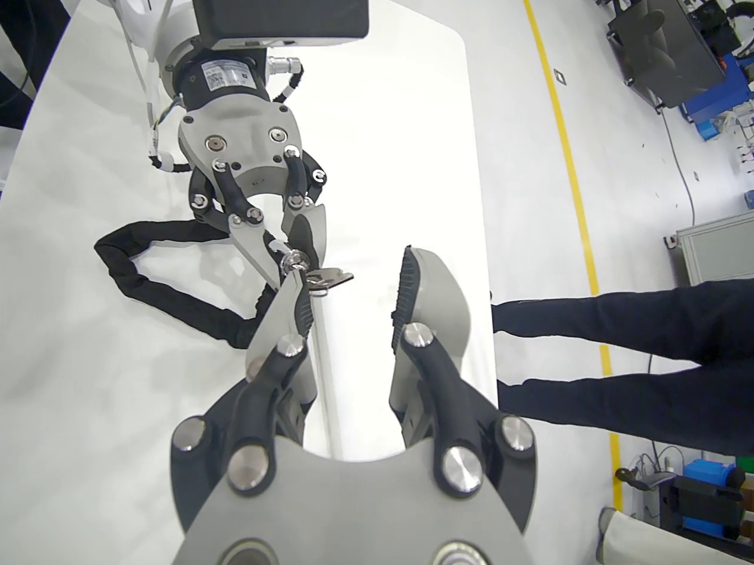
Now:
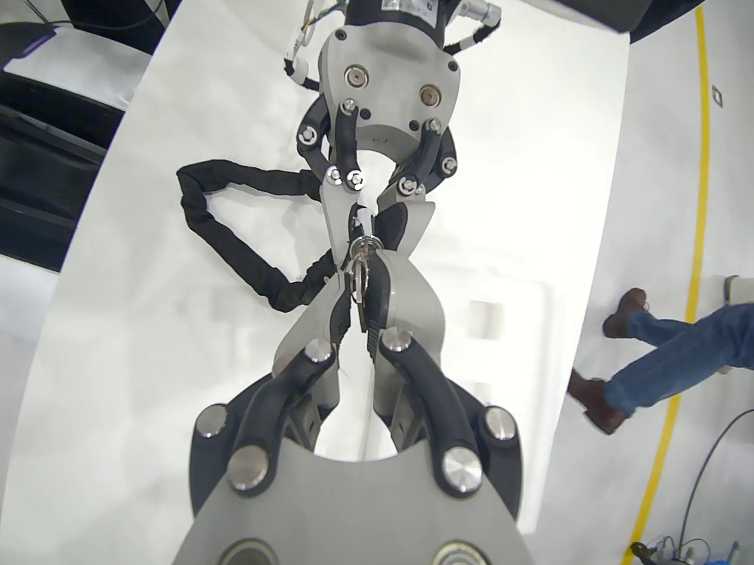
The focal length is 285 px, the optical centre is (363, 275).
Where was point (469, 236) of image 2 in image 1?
[370, 231]
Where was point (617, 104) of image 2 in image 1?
[463, 99]
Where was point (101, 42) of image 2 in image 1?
out of view
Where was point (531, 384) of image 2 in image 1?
hidden
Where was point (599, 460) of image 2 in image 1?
hidden
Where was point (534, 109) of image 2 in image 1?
[397, 115]
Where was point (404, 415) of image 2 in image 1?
on the gripper
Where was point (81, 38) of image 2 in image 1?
out of view
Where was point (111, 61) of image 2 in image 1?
out of view
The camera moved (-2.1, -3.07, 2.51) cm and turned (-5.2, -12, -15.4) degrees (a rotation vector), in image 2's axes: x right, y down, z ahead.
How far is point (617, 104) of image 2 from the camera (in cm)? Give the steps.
Same point in image 1: (463, 99)
Lens distortion: too large to triangulate
Depth by eye ≈ 38.5 cm
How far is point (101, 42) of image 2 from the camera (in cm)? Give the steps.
Same point in image 1: out of view, so can't triangulate
Depth by eye ≈ 47.5 cm
